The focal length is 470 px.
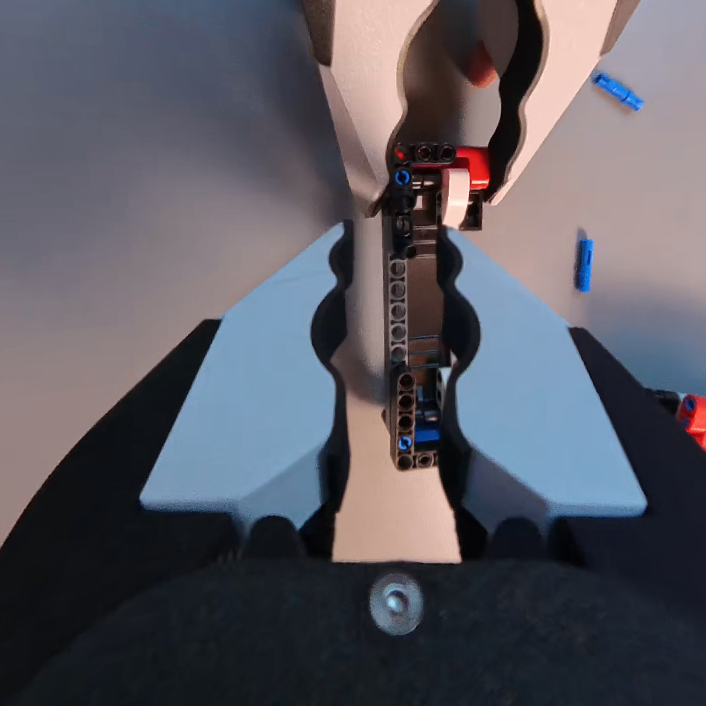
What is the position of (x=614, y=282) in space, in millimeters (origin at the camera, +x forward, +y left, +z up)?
(209, -125, 35)

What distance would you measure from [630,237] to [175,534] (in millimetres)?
218

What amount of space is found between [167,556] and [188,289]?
0.133 meters

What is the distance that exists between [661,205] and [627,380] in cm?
17.2

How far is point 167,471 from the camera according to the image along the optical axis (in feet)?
0.240

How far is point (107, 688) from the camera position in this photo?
0.052 m

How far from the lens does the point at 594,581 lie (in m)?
0.054

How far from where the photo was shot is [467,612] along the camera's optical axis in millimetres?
53

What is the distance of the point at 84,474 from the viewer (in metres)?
0.074

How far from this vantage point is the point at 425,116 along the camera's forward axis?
0.172m

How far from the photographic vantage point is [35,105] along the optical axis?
6.07 inches

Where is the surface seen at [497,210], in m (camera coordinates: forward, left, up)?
(0.189, -0.063, 0.062)

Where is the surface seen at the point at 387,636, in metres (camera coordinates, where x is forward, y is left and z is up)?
(0.053, -0.004, -0.027)

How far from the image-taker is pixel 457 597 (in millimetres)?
54

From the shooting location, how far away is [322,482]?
76mm
